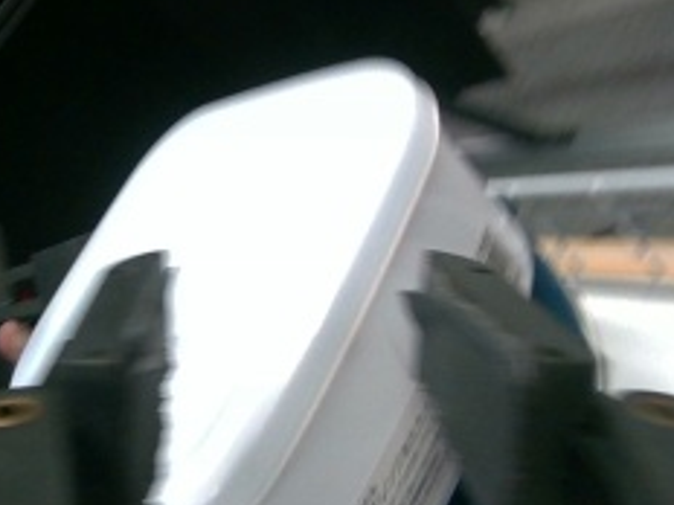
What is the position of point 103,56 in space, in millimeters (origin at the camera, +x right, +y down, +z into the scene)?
(-441, -371, 1146)

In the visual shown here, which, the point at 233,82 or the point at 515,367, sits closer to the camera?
the point at 515,367

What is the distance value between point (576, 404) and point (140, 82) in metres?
1.246

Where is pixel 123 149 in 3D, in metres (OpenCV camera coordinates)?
(-0.415, -0.201, 1.184)

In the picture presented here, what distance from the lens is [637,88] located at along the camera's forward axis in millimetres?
1419

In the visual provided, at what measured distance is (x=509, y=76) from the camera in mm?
1433

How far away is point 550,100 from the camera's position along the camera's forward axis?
155.1cm

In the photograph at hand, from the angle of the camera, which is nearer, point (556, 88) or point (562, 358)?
point (562, 358)

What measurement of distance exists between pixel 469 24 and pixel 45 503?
1416mm

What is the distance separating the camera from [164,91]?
1.236 metres

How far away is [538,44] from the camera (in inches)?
66.12

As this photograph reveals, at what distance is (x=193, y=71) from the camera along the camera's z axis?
1275 mm

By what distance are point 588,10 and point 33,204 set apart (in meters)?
1.364

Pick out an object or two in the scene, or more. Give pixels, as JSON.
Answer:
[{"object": "container", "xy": [312, 311]}]

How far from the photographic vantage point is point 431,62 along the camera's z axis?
4.758 ft

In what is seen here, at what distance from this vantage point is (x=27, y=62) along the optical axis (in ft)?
3.454

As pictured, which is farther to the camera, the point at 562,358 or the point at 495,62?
the point at 495,62

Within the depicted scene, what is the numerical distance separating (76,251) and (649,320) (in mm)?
355
